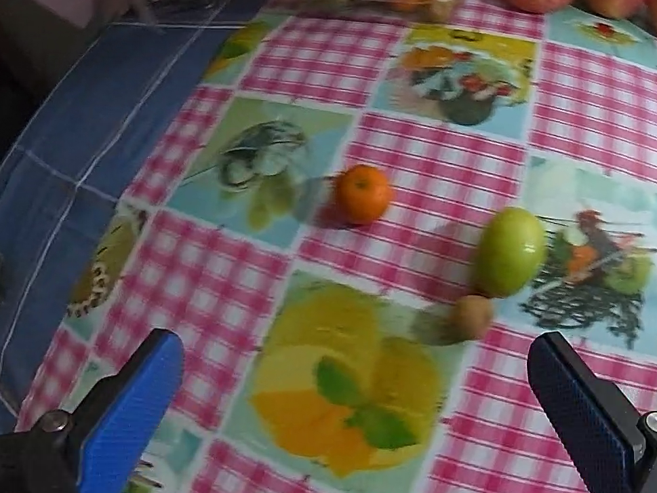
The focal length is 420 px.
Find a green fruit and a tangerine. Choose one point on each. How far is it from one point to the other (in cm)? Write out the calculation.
Green fruit: pixel (512, 248), depth ≈ 20.5 cm
Tangerine: pixel (362, 190), depth ≈ 24.6 cm
Offset across the image ≈ 8.4 cm
Depth offset = 24.6 − 20.5 = 4.1 cm
Distance = √(offset across the image² + depth offset²) = √(8.4² + 4.1²) = 9.3 cm
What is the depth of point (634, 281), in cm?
21.3
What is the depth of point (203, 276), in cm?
26.7
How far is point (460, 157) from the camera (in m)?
0.276
